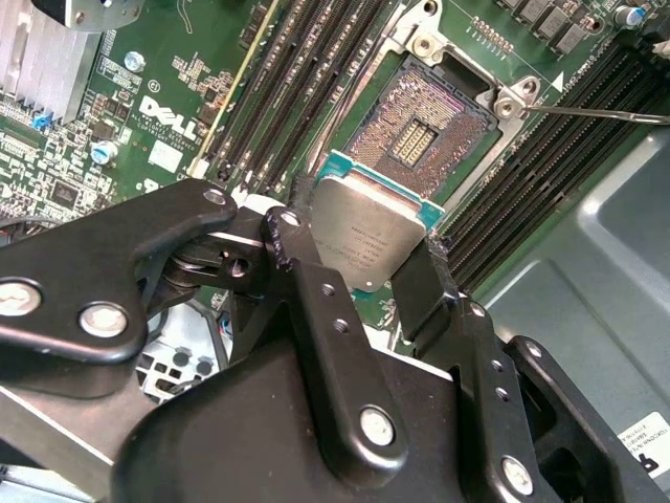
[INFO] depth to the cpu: 14.6 cm
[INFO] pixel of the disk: Not in this picture
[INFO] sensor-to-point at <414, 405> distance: 8.0 cm
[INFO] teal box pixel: Not found
